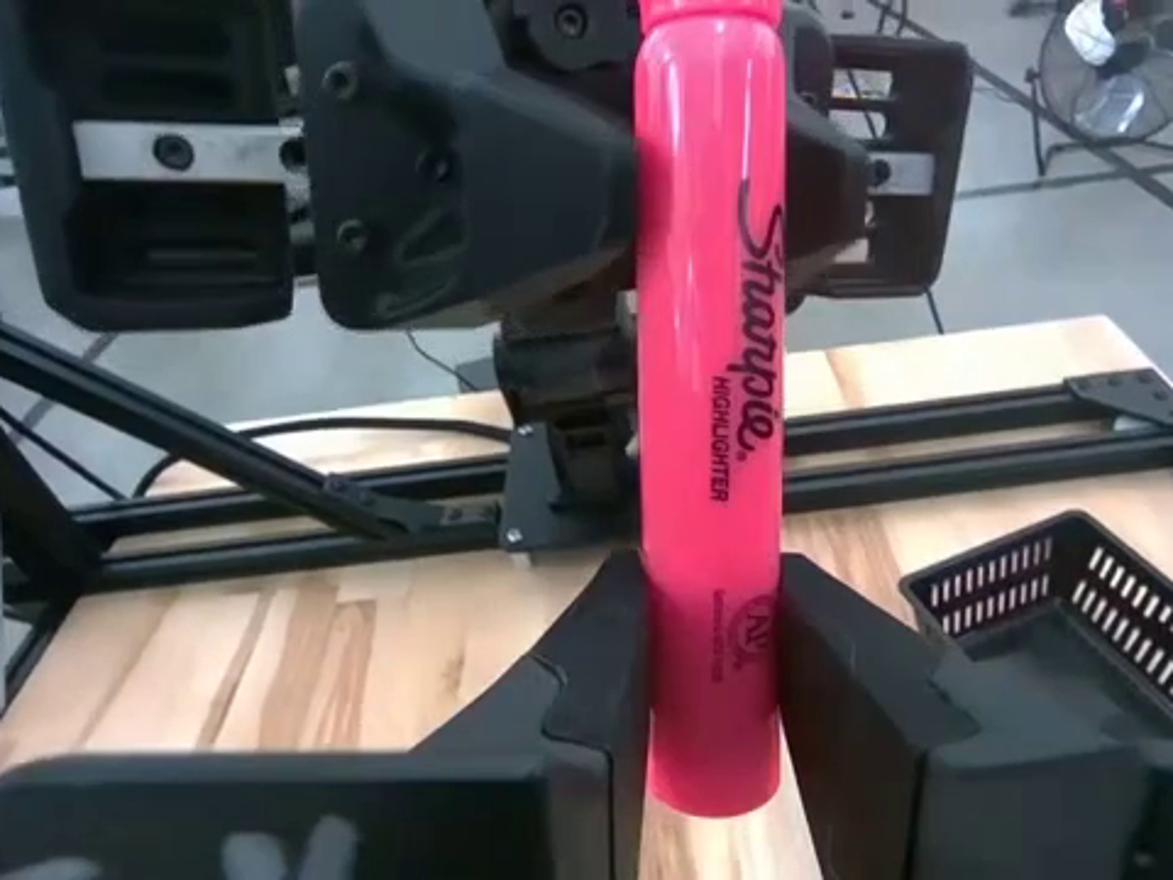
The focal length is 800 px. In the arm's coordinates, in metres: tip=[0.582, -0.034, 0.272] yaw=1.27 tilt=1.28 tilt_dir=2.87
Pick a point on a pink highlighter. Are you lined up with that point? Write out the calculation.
Pink highlighter: pixel (709, 64)
Where the gripper would land if lowered vertically: (709, 578)
Gap right in the image ≈ 0.002 m
Gap up in the image ≈ 0.012 m
Image right, in the arm's axes = (cos(yaw), sin(yaw)) = (cos(1.27), sin(1.27)) = (0.296, 0.955)
Image up, in the arm's axes = (-sin(yaw), cos(yaw)) = (-0.955, 0.296)
Move = gap right * image right + gap up * image up = 0.002 * (0.296, 0.955) + 0.012 * (-0.955, 0.296) = (-0.011, 0.005) m
Goal = tip + move = (0.582, -0.034) + (-0.011, 0.005) = (0.571, -0.029) m
Length of the move = sqrt((-0.011)^2 + 0.005^2) = 0.012 m
Lined up (within 0.02 m)? 0.012 < 0.02, so yes
